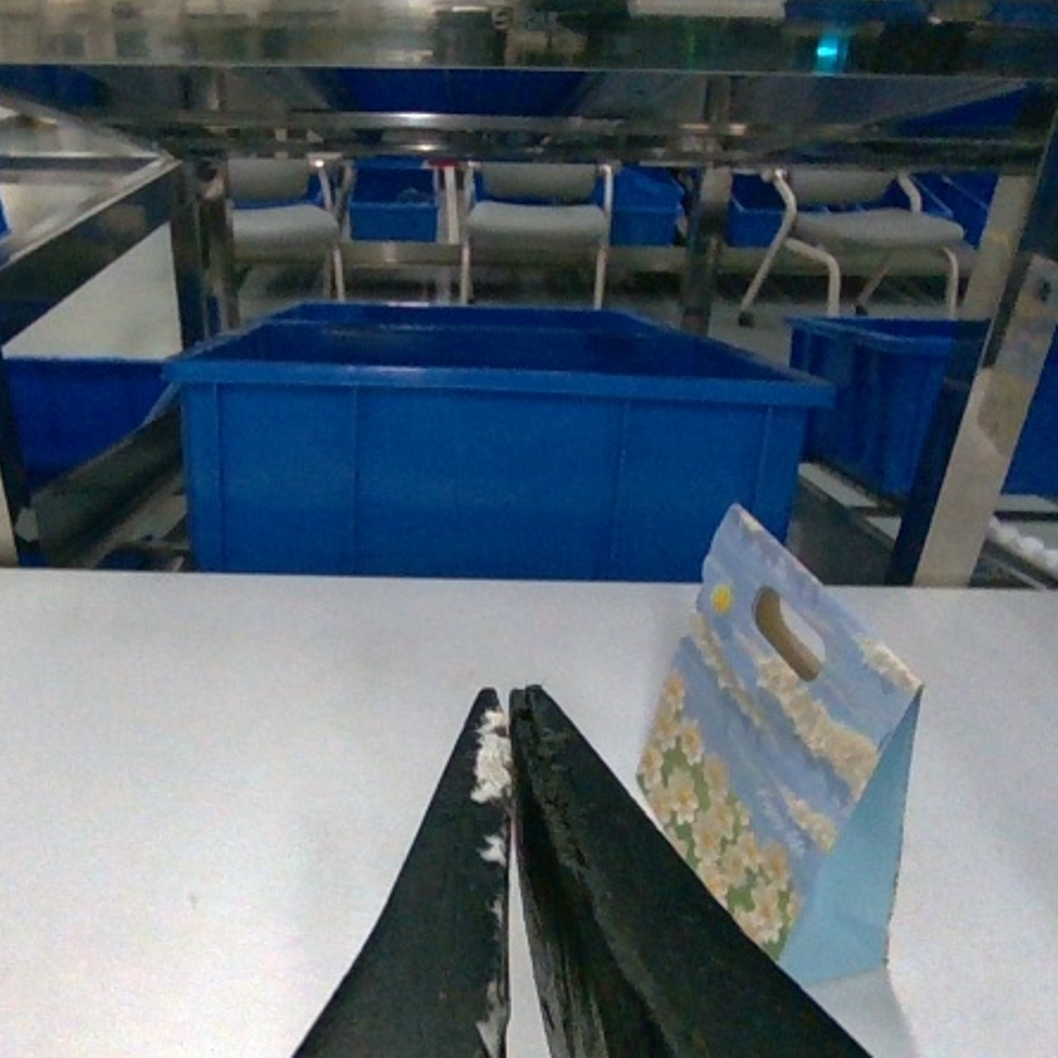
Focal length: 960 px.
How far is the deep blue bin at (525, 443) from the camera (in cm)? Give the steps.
True span ~ 44.2 cm
Edges: (187, 436), (800, 449)
Span in pixels = sqrt((800 - 187)**2 + (449 - 436)**2) = 613 px
Depth = focal length * true span / span in pixels = 960 * 44.2 / 613 = 69.2 cm
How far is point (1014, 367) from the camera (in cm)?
57.7
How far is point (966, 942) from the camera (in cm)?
39.9
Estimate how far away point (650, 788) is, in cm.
46.1
